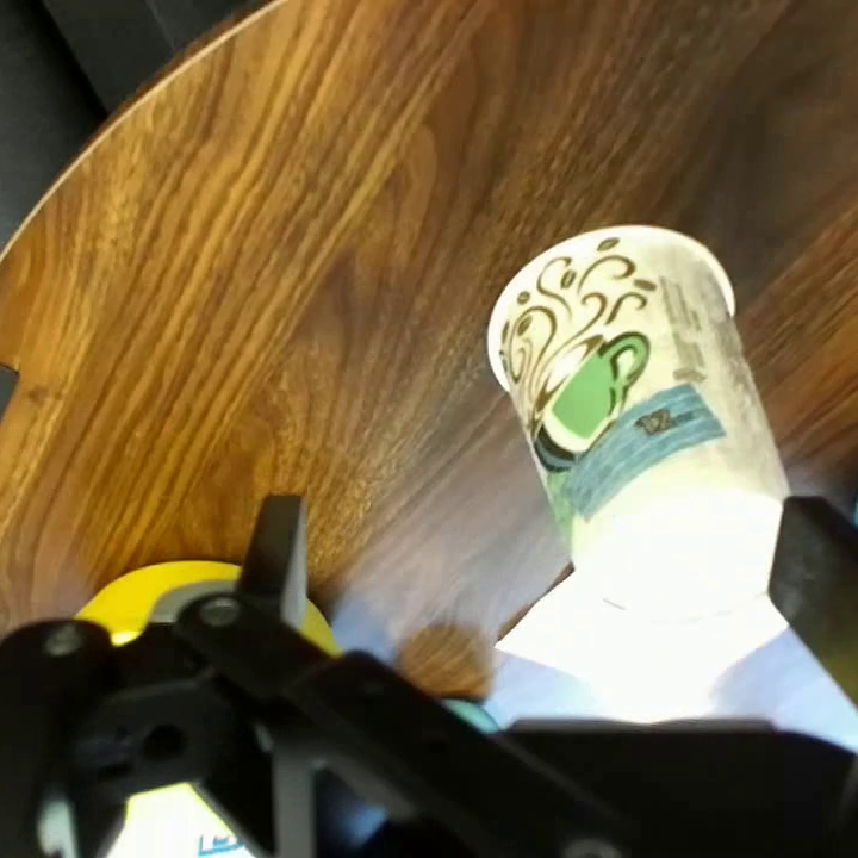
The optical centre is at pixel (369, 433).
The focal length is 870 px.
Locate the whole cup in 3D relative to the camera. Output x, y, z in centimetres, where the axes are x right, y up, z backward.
(7.4, 1.8, -26.0)
